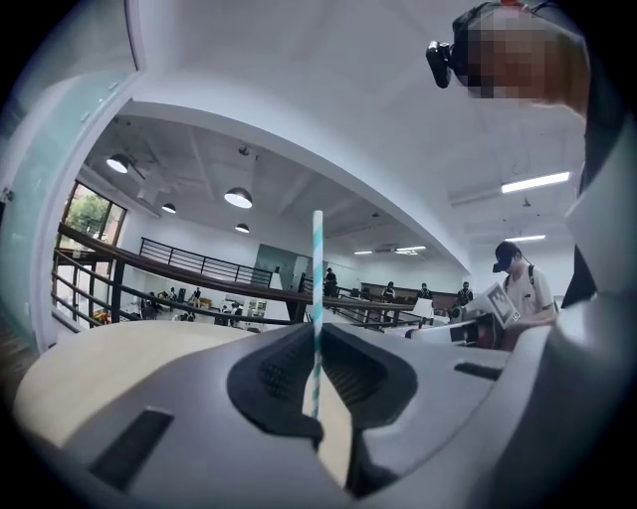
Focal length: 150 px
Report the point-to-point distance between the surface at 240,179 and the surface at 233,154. 3.8 ft.
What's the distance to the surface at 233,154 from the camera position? 10.3 ft.
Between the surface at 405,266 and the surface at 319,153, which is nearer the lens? The surface at 319,153.
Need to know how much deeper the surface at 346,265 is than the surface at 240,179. 9.1 ft.
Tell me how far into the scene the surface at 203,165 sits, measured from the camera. 11.1 ft.
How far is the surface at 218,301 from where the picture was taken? 21.0 ft.
